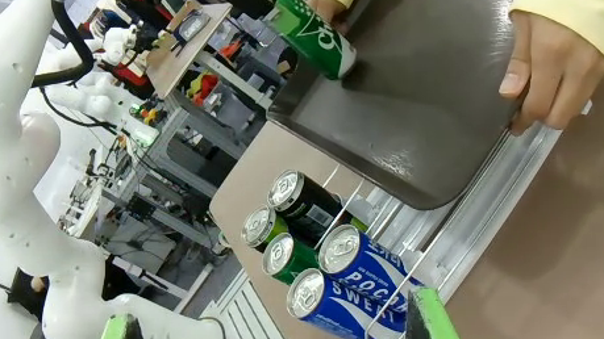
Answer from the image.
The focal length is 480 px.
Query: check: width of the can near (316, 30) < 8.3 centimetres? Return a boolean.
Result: True
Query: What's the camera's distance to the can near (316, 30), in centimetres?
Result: 54
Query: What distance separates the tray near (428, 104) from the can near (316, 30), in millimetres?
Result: 159
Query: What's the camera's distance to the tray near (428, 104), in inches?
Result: 19
